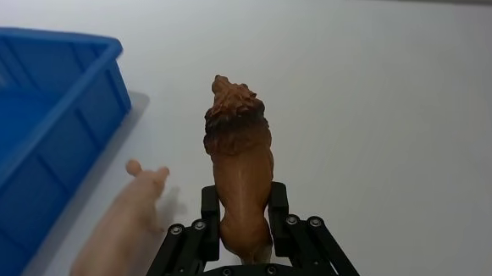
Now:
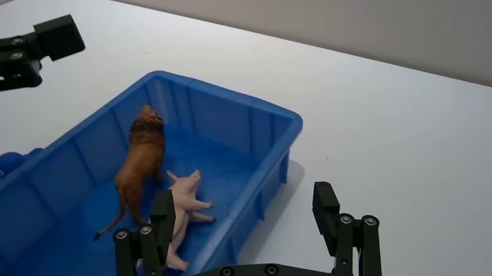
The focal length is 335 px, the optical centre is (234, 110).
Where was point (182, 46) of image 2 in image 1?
[25, 9]
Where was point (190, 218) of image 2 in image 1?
hidden
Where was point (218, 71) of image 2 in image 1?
[65, 26]
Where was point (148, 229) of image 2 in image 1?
on the gripper
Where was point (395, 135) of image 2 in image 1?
[236, 49]
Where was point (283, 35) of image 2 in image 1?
out of view
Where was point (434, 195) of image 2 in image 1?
[268, 92]
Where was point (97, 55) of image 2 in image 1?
out of view
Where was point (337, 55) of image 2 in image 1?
out of view
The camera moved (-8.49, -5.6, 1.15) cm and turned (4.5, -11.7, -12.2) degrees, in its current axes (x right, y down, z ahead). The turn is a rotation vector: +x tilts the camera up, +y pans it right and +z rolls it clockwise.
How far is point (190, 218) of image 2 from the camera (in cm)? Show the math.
Match in image 1: hidden, so can't triangulate
Depth by eye: about 28.7 cm
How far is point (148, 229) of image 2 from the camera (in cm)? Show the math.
Match in image 1: it moves with the camera, so can't triangulate
Depth by eye: about 14.6 cm
